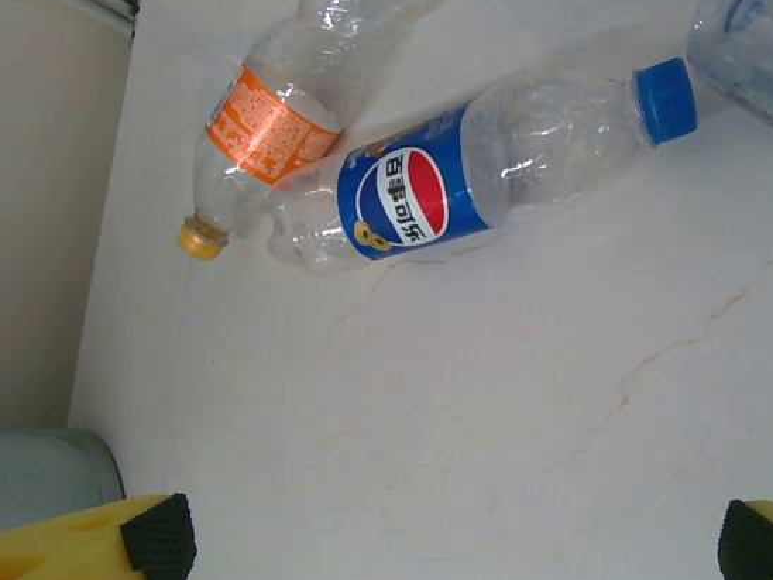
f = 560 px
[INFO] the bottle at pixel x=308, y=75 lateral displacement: Left by 0.088 meters.
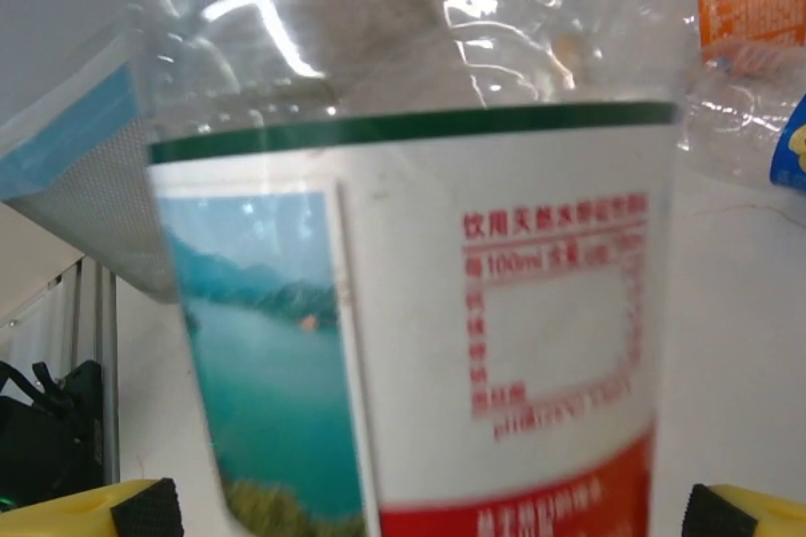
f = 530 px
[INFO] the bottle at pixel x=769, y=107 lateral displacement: Right by 0.153 meters.
